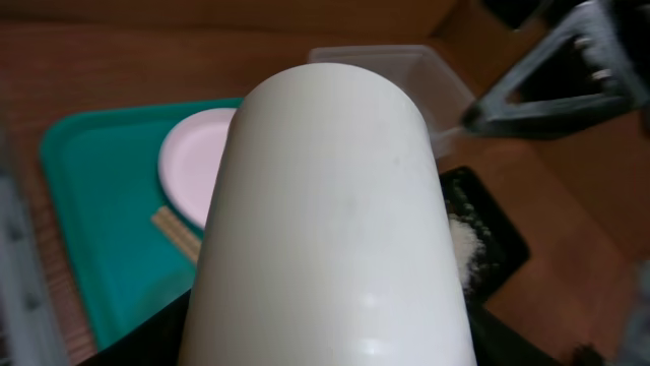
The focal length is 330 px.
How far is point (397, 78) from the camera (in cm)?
66.5
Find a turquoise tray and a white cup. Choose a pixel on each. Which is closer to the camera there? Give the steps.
Turquoise tray: at (92, 224), depth ≈ 30.9 cm
White cup: at (330, 215), depth ≈ 6.8 cm
Depths: 6.8 < 30.9
Closer to the camera: white cup
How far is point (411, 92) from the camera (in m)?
0.687
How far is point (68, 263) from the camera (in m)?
0.285
